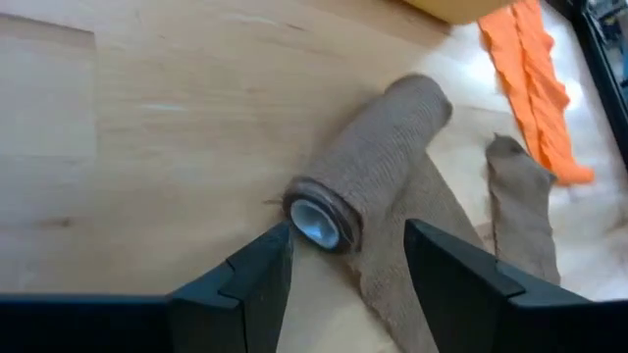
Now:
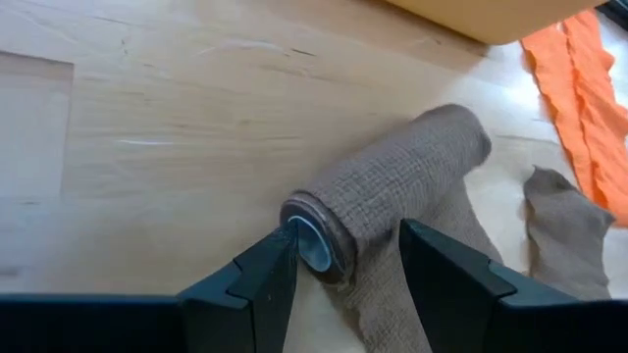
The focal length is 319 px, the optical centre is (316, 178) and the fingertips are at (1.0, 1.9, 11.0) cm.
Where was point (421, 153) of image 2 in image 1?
[398, 125]
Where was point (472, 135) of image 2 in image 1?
[437, 103]
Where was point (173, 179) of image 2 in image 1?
[193, 142]
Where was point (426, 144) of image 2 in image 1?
[401, 116]
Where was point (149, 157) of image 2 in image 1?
[171, 121]
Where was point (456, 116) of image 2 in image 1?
[423, 87]
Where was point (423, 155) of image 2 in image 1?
[400, 126]
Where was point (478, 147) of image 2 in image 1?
[442, 112]
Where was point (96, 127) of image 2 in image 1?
[121, 93]
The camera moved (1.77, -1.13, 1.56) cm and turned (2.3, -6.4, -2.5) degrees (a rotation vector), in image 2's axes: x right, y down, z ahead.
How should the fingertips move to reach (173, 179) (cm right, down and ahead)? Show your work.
Match in image 1: (193, 142)
Lens distortion: small
Without the rotation = (193, 142) rotated by (-2.3, 6.4, 2.5) degrees = (234, 152)
Parallax in x = 234 - 173 = 61 px
Pixels from centre = 234 - 316 = -82 px
Depth = (focal length · move right - pixels from centre · move ahead) / parallax = (319 · 1.77 - (-82) · 1.56) / 61 = (564.63 - (-127.92)) / 61 = 692.55 / 61 = 11.4 cm
Right of the camera = (x - centre x) · depth / focal length = (173 - 316) · 11.4 / 319 = -5.1 cm
Down from the camera = (y - centre y) · depth / focal length = (179 - 178) · 11.4 / 319 = 0.0 cm
Offset = (right, down, depth) - fingertips = (-5.1, 0.0, 11.4) - (1.0, 1.9, 11.0) = (-6.1, -1.9, 0.4) cm
If I closed now, would that point be between the fingertips? no
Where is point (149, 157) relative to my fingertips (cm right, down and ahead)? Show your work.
Match in image 1: (171, 121)
Lens distortion: small
Without the rotation = (171, 121) rotated by (-2.3, 6.4, 2.5) degrees = (215, 131)
Parallax in x = 215 - 149 = 66 px
Pixels from centre = 215 - 316 = -101 px
Depth = (focal length · move right - pixels from centre · move ahead) / parallax = (319 · 1.77 - (-101) · 1.56) / 66 = (564.63 - (-157.56)) / 66 = 722.19 / 66 = 10.9 cm
Right of the camera = (x - centre x) · depth / focal length = (149 - 316) · 10.9 / 319 = -5.7 cm
Down from the camera = (y - centre y) · depth / focal length = (157 - 178) · 10.9 / 319 = -0.7 cm
Offset = (right, down, depth) - fingertips = (-5.7, -0.7, 10.9) - (1.0, 1.9, 11.0) = (-6.7, -2.6, -0.1) cm
If I closed now, would that point be between the fingertips? no
